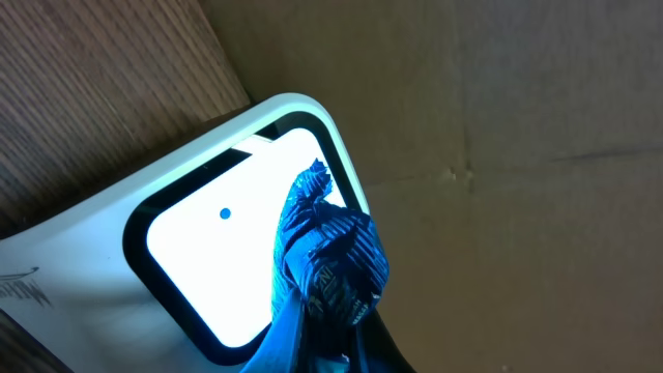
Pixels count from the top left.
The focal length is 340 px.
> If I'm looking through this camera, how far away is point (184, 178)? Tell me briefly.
It's about 106 millimetres away.
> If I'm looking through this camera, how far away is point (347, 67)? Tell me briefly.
It's about 194 millimetres away.
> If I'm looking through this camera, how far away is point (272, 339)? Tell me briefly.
It's about 66 millimetres away.
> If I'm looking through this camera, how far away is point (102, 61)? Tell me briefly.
It's about 154 millimetres away.
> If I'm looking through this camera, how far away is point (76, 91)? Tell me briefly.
It's about 145 millimetres away.
